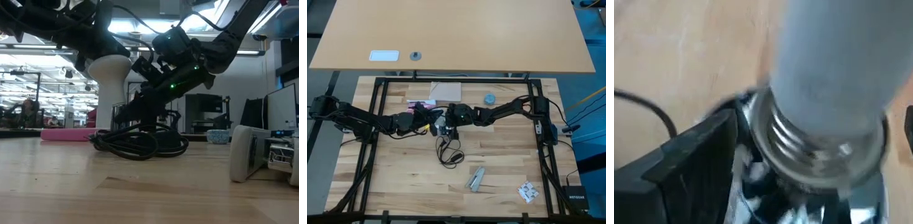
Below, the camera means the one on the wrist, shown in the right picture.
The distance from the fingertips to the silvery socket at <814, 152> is 11 mm.
